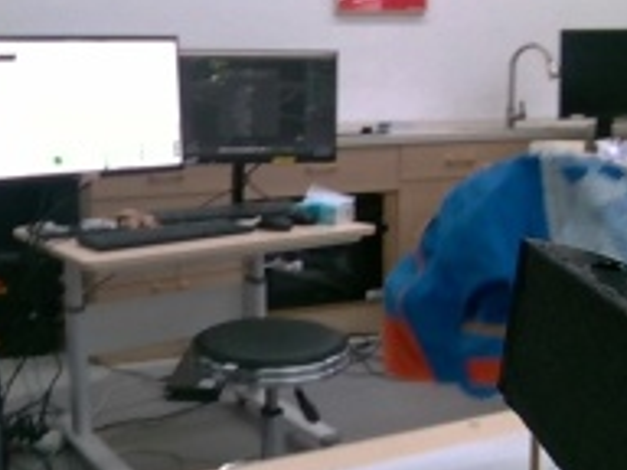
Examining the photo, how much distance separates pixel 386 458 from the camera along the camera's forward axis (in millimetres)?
604

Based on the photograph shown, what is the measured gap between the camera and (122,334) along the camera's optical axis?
1.921 metres

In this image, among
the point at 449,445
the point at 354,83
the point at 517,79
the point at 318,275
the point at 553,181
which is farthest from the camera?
the point at 517,79

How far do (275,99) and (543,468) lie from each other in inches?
62.71

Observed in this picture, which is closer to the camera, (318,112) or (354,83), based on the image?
(318,112)

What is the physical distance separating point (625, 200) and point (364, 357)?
249.9cm

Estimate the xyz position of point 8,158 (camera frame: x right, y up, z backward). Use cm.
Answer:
(-74.9, 19.0, -164.5)

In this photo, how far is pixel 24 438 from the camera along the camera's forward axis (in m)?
1.936

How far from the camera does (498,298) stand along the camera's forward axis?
36.4cm

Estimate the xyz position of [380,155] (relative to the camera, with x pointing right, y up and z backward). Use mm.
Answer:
(256, 325, -3006)

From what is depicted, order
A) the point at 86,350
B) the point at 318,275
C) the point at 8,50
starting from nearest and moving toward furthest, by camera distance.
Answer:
the point at 8,50
the point at 86,350
the point at 318,275

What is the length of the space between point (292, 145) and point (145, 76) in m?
0.486

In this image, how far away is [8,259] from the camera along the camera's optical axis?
8.420 feet

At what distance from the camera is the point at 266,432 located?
1492mm

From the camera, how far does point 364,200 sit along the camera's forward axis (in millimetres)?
3052

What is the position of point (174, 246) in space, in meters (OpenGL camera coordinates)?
(-0.322, -0.027, -1.611)

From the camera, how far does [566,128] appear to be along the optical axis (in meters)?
3.308

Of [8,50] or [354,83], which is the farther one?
[354,83]

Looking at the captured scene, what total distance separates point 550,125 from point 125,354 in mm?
2086

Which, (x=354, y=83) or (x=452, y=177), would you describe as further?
(x=354, y=83)

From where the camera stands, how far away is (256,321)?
1545 millimetres

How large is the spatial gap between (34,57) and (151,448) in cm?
114.6

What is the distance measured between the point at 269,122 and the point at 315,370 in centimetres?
94.5
